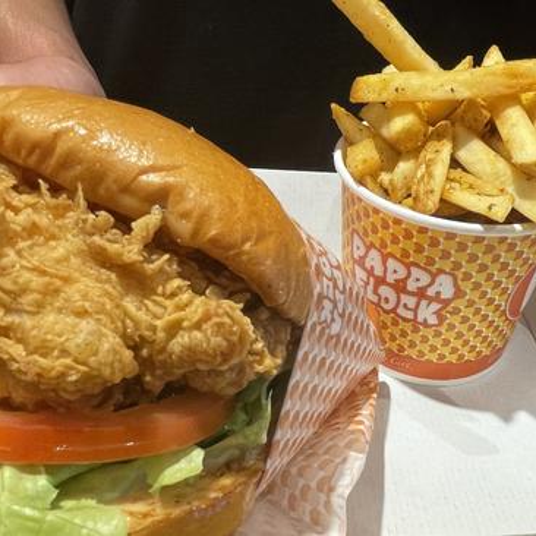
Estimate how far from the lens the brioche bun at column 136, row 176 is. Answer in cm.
34 cm
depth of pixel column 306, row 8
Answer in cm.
54 cm
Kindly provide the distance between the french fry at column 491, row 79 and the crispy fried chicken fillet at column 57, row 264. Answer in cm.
16 cm
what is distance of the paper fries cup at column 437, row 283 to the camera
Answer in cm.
44 cm
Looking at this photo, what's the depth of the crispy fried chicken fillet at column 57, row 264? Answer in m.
0.33 m
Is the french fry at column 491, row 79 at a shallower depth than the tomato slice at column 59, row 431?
no
